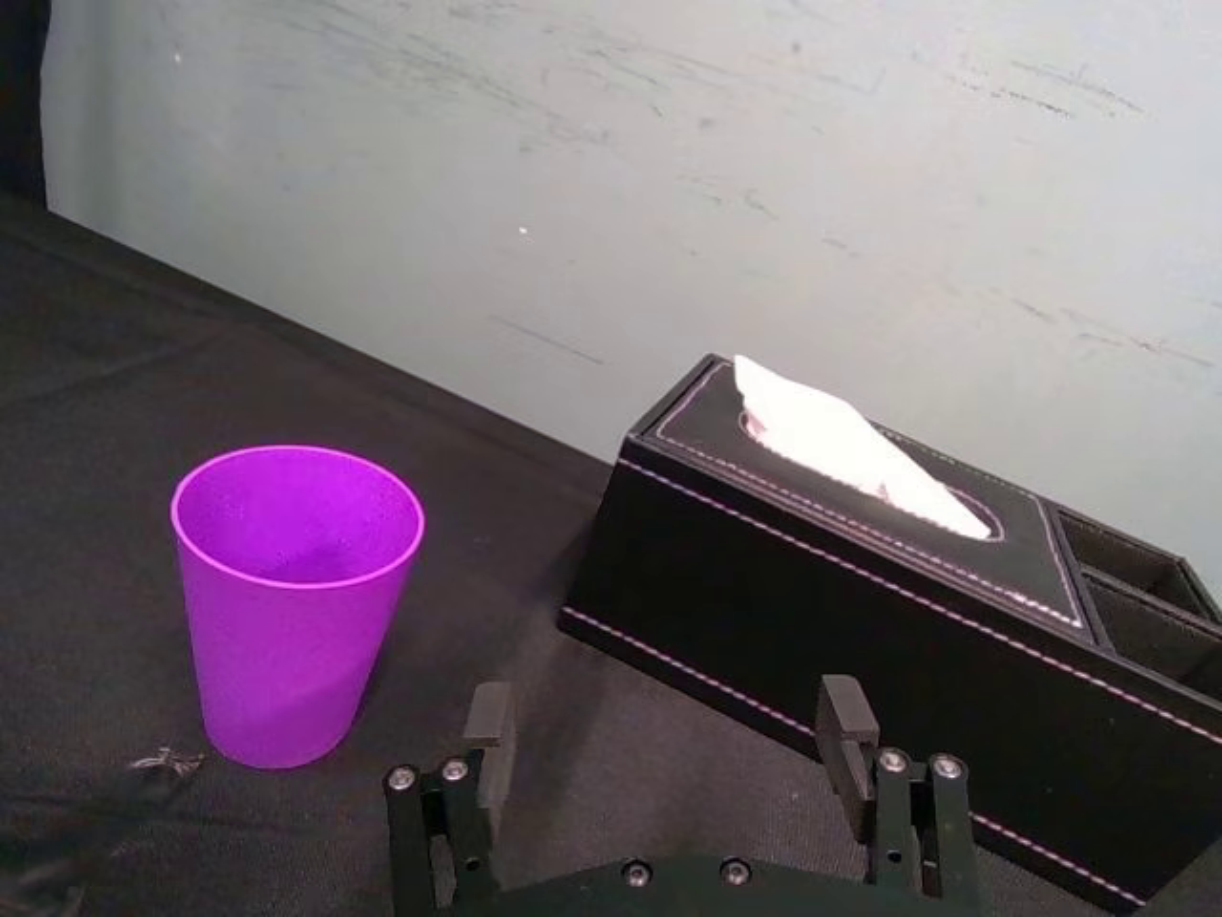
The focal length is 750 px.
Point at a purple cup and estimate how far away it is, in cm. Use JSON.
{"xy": [296, 602], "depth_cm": 18.0}
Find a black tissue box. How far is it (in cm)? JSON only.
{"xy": [860, 595], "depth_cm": 26.0}
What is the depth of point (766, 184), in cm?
59.9
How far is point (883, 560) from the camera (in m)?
0.252
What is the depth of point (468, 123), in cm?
66.3
